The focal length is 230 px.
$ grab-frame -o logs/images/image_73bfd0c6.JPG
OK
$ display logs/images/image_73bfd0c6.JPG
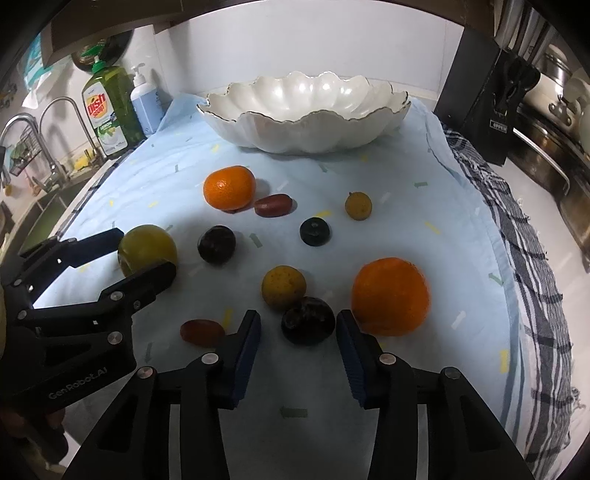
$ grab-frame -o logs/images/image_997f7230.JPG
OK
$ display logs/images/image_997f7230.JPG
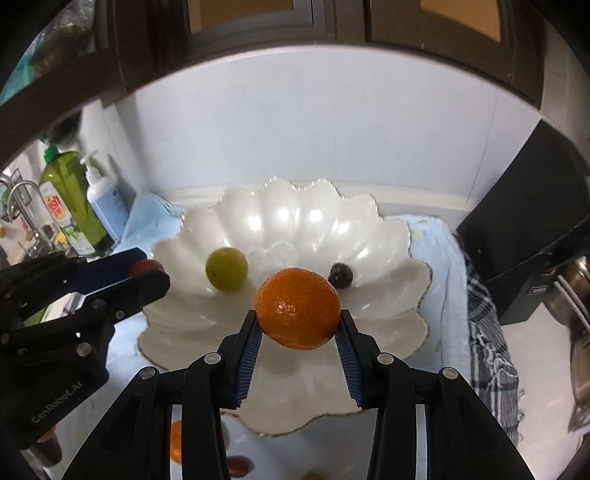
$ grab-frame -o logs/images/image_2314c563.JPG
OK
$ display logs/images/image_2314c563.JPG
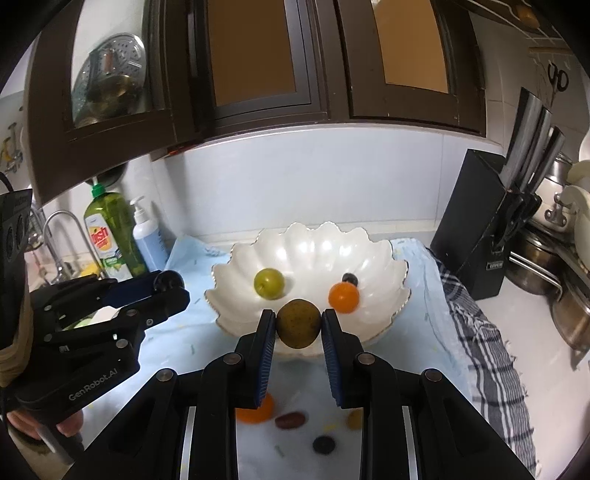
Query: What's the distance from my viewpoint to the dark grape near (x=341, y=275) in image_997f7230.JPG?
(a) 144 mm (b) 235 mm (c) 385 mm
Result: (b)
